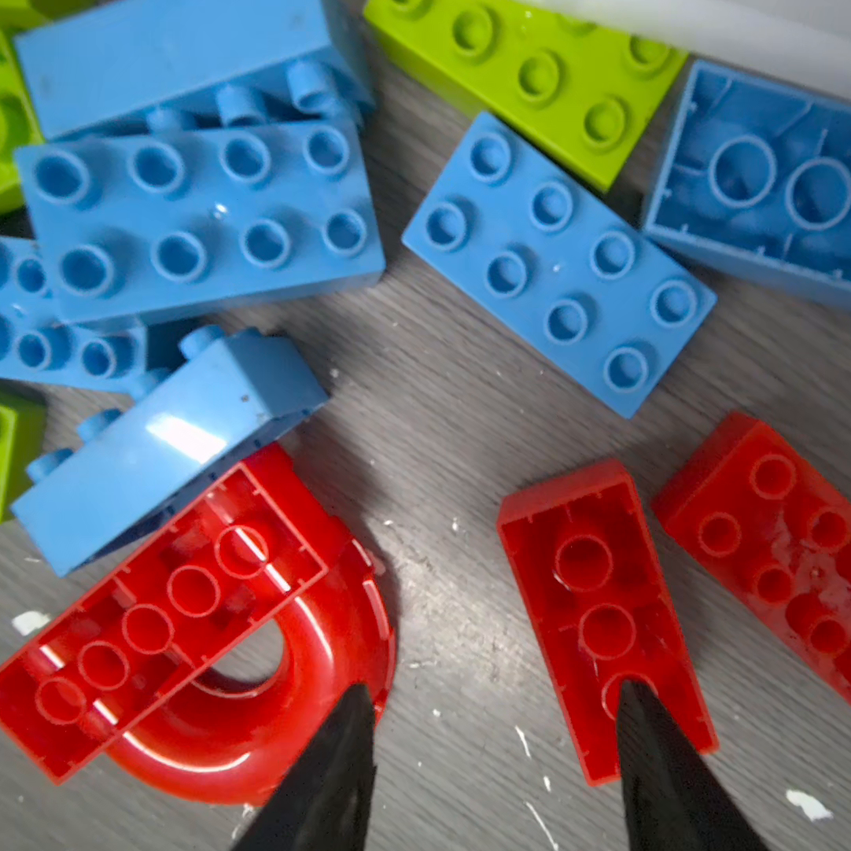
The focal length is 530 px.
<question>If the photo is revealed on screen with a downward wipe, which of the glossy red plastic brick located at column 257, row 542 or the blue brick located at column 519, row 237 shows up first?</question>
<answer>The blue brick</answer>
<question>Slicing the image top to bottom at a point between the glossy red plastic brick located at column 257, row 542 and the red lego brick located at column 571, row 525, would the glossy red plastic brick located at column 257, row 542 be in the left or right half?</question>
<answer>Left</answer>
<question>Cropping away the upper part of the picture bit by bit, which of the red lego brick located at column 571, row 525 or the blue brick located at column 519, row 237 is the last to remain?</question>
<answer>The red lego brick</answer>
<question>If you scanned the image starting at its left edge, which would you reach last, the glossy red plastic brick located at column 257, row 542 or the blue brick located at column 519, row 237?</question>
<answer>The blue brick</answer>
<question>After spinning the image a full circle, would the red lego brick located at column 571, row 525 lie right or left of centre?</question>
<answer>Right</answer>
